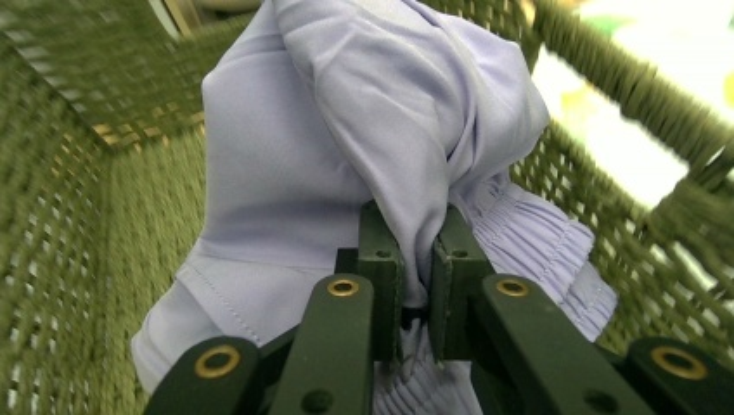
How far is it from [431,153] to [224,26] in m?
0.23

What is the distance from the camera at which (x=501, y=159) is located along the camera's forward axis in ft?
0.40

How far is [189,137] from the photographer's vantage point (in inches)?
11.52

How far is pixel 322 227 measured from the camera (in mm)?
111

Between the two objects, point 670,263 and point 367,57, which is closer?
point 367,57

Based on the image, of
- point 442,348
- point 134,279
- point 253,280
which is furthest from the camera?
point 134,279

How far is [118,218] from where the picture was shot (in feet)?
0.83

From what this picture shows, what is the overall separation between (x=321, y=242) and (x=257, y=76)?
51mm

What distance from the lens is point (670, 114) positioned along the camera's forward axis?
0.12 metres

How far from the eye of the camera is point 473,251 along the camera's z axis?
0.261 feet

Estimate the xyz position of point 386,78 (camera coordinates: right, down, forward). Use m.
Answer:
(0.005, -0.031, 0.091)

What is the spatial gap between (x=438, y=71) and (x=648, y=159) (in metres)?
0.22

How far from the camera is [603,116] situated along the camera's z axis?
10.48 inches

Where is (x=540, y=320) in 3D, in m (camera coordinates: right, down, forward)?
(0.028, 0.018, 0.060)

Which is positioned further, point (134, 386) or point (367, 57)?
point (134, 386)

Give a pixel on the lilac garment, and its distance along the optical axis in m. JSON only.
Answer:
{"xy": [347, 130], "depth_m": 0.090}

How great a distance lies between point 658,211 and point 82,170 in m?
0.32

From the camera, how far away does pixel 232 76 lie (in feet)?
0.34
